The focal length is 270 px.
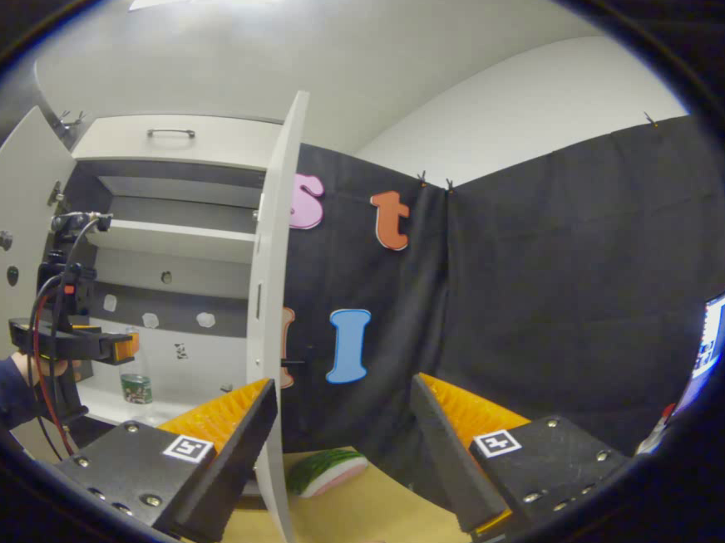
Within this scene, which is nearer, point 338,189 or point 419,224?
point 338,189

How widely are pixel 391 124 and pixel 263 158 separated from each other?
1845mm

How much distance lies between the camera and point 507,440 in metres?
0.06

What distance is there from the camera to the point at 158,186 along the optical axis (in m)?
0.49

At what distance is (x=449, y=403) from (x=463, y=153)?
152.4 centimetres

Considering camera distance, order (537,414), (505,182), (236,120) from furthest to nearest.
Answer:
(505,182)
(537,414)
(236,120)

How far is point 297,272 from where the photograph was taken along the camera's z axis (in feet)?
2.76

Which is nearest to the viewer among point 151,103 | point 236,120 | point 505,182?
point 236,120

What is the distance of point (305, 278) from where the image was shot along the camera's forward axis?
85.4 centimetres

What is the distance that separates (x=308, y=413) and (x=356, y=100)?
2140mm

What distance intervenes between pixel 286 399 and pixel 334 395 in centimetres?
18.0

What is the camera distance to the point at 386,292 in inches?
39.53

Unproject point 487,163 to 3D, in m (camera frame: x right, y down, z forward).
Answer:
(0.647, -0.611, 1.146)

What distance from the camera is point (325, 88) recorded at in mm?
1433

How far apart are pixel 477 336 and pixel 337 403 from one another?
60.8 cm

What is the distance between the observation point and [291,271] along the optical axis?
833 millimetres

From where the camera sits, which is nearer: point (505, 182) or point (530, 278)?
point (530, 278)

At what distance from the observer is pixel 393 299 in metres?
1.02

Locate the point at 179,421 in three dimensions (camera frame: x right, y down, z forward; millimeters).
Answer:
(-77, 75, 77)

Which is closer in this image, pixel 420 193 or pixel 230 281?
pixel 230 281

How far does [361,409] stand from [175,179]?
103.9cm

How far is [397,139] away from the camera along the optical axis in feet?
5.87

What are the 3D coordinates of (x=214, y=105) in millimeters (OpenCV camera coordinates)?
(-1086, -1443, 1404)
